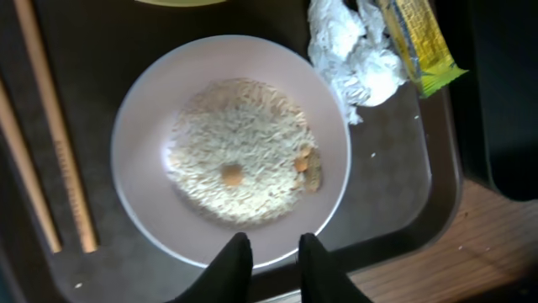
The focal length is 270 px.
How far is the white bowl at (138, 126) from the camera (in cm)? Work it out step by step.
Real size: about 11.9 cm
Opposite edges: (111, 144), (349, 158)
Size in pixels = sqrt((349 - 111)^2 + (158 - 144)^2) = 238 px
Distance from the camera = focal length * real size / size in pixels = 270 * 11.9 / 238 = 13.5 cm
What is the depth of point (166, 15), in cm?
16.6
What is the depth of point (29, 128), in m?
0.162
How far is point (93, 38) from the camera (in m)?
0.162
